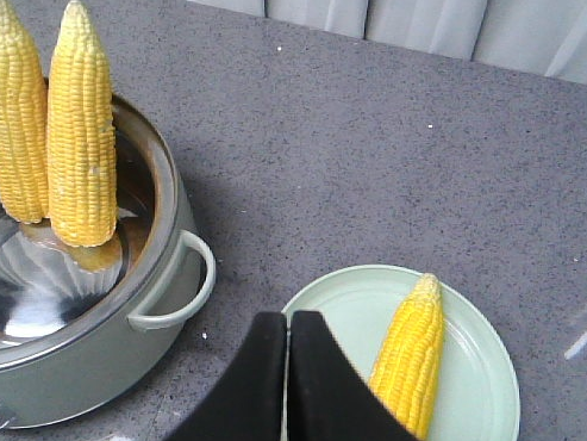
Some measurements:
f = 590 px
Q1. Would a rightward motion of the gripper carry it away from the green plate at (476, 411)?
[a] Yes
[b] No
A1. b

Q2. To get to the green plate at (476, 411) in this view, which way must the pot at (80, 321) slide, left or right?
[a] left
[b] right
A2. b

Q3. In the image, is the pot at (80, 321) down or up with respect to the green plate at (476, 411)?
[a] down
[b] up
A3. b

